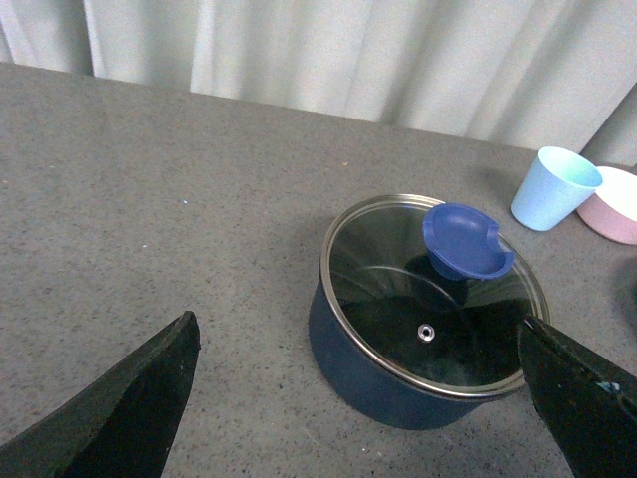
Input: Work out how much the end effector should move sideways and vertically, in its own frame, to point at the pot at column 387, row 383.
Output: right: 1.3 inches, down: 4.8 inches
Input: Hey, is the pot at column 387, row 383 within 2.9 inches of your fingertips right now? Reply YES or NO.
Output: NO
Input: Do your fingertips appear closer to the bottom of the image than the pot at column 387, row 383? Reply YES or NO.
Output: NO
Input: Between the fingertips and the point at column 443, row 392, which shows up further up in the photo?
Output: the fingertips
